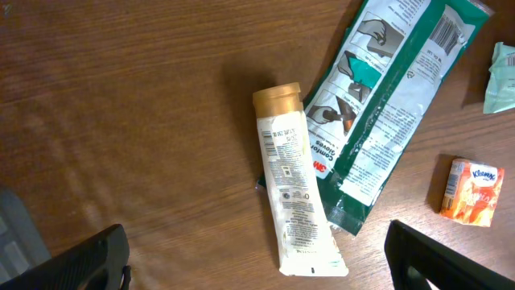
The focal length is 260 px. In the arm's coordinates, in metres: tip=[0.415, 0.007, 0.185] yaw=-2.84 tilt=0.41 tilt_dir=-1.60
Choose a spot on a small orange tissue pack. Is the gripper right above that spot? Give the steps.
Small orange tissue pack: pixel (475, 182)
Going straight down, the gripper lands at: (232, 163)
Gap right in the picture ≈ 0.289 m
Gap up in the picture ≈ -0.024 m
Picture right, in the arm's axes = (cos(yaw), sin(yaw)) = (cos(-2.84), sin(-2.84)) = (-0.955, -0.297)
Picture up, in the arm's axes = (-sin(yaw), cos(yaw)) = (0.297, -0.955)
Move = gap right × picture right + gap up × picture up = 0.289 × (-0.955, -0.297) + (-0.024) × (0.297, -0.955) = (-0.283, -0.063) m
Target = tip + move = (0.415, 0.007) + (-0.283, -0.063) = (0.132, -0.056) m
Length of the move = √((-0.283)² + (-0.063)²) = 0.290 m
Lined up (within 0.02 m)? 0.290 ≥ 0.02, so no
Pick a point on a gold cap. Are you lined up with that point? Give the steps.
Gold cap: pixel (276, 100)
Going straight down, the gripper lands at: (232, 163)
Gap right in the picture ≈ 0.037 m
Gap up in the picture ≈ 0.065 m
Picture right, in the arm's axes = (cos(yaw), sin(yaw)) = (cos(-2.84), sin(-2.84)) = (-0.955, -0.297)
Picture up, in the arm's axes = (-sin(yaw), cos(yaw)) = (0.297, -0.955)
Move = gap right × picture right + gap up × picture up = 0.037 × (-0.955, -0.297) + 0.065 × (0.297, -0.955) = (-0.016, -0.073) m
Target = tip + move = (0.415, 0.007) + (-0.016, -0.073) = (0.399, -0.066) m
Length of the move = √((-0.016)² + (-0.073)²) = 0.075 m
Lined up (within 0.02 m)? 0.075 ≥ 0.02, so no
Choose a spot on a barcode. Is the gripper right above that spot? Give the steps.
Barcode: pixel (444, 36)
Going straight down, the gripper lands at: (232, 163)
Gap right in the picture ≈ 0.239 m
Gap up in the picture ≈ 0.145 m
Picture right, in the arm's axes = (cos(yaw), sin(yaw)) = (cos(-2.84), sin(-2.84)) = (-0.955, -0.297)
Picture up, in the arm's axes = (-sin(yaw), cos(yaw)) = (0.297, -0.955)
Move = gap right × picture right + gap up × picture up = 0.239 × (-0.955, -0.297) + 0.145 × (0.297, -0.955) = (-0.185, -0.209) m
Target = tip + move = (0.415, 0.007) + (-0.185, -0.209) = (0.230, -0.202) m
Length of the move = √((-0.185)² + (-0.209)²) = 0.279 m
Lined up (within 0.02 m)? 0.279 ≥ 0.02, so no
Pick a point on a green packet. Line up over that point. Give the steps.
Green packet: pixel (410, 36)
Going straight down, the gripper lands at: (232, 163)
Gap right in the picture ≈ 0.196 m
Gap up in the picture ≈ 0.142 m
Picture right, in the arm's axes = (cos(yaw), sin(yaw)) = (cos(-2.84), sin(-2.84)) = (-0.955, -0.297)
Picture up, in the arm's axes = (-sin(yaw), cos(yaw)) = (0.297, -0.955)
Move = gap right × picture right + gap up × picture up = 0.196 × (-0.955, -0.297) + 0.142 × (0.297, -0.955) = (-0.145, -0.194) m
Target = tip + move = (0.415, 0.007) + (-0.145, -0.194) = (0.270, -0.187) m
Length of the move = √((-0.145)² + (-0.194)²) = 0.242 m
Lined up already (within 0.02 m)? 0.242 ≥ 0.02, so no
